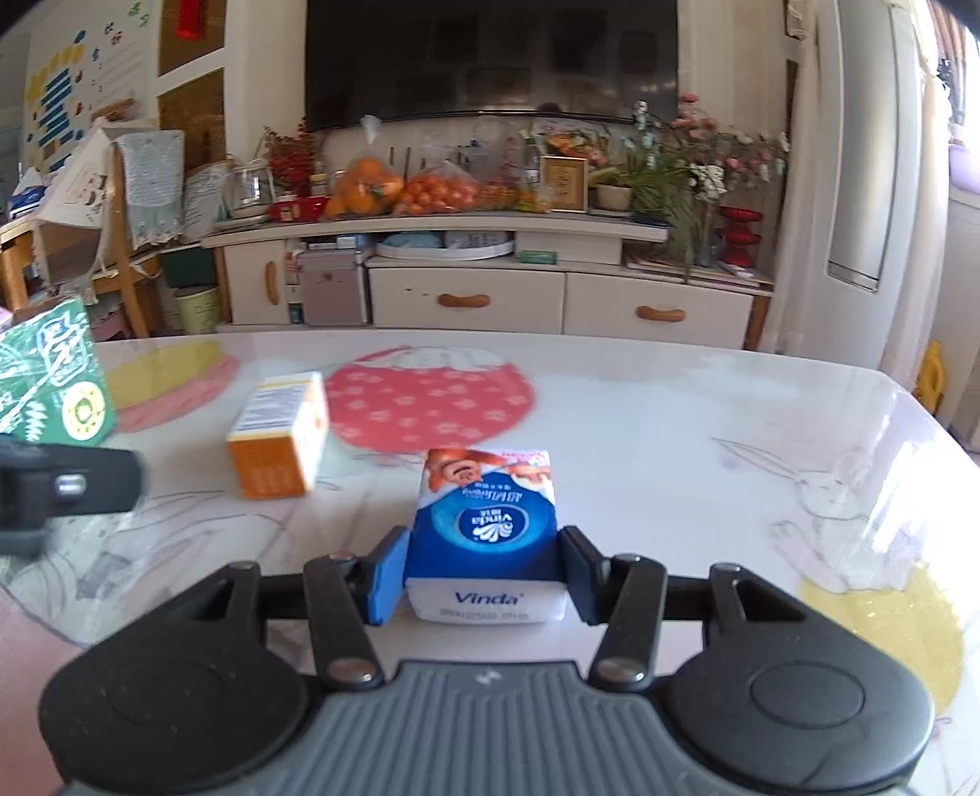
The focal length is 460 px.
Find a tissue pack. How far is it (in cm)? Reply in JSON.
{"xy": [484, 562], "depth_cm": 11.8}
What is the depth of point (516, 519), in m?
0.13
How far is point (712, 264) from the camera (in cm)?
114.6
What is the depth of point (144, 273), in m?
1.20
